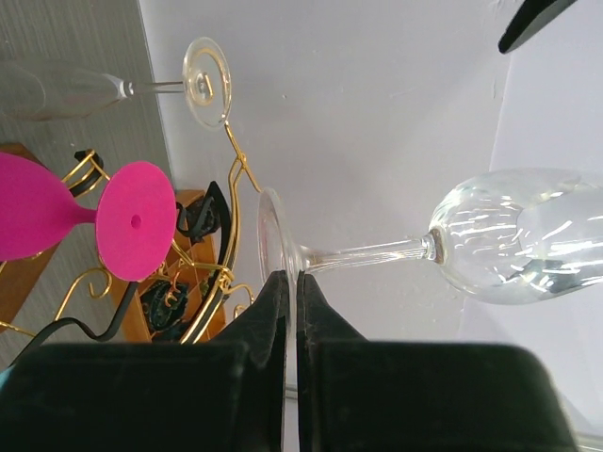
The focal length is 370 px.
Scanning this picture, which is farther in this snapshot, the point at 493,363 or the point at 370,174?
the point at 370,174

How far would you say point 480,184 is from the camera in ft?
0.58

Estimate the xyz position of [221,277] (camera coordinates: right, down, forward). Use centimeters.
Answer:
(-6.4, 4.0, 31.6)

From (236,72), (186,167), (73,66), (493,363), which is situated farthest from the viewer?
(186,167)

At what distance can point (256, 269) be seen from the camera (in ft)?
2.69

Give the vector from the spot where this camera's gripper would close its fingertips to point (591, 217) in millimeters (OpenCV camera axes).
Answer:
(133, -24, 14)

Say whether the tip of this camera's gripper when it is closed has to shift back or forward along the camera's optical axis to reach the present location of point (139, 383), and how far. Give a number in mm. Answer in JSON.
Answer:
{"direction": "back", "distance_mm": 118}

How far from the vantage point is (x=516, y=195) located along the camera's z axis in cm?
16.7

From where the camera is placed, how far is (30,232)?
24.1 cm

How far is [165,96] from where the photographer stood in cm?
68.7

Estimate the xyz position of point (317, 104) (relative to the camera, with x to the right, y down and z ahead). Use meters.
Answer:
(0.037, -0.215, 0.634)

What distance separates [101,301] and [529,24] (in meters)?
0.61

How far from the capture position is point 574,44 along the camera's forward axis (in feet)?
1.69

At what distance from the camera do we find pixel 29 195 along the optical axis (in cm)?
24.2

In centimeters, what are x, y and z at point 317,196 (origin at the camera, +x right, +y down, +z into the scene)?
(4.1, -6.5, 70.9)

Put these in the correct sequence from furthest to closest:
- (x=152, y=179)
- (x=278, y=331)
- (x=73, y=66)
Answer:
(x=73, y=66), (x=152, y=179), (x=278, y=331)

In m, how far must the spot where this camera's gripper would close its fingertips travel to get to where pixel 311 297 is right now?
0.04

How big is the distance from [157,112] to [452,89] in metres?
0.51

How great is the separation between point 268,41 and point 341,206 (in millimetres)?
313

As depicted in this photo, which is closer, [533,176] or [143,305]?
[533,176]

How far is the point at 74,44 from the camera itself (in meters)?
0.49

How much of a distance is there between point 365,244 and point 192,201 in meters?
0.35

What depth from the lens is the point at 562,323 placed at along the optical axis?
70.5 centimetres

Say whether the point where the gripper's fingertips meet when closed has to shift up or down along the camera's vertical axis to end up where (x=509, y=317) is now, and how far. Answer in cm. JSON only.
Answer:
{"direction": "down", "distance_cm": 15.5}

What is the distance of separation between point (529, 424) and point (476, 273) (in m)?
0.15

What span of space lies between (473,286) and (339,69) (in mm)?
516

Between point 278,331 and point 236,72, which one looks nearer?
point 278,331
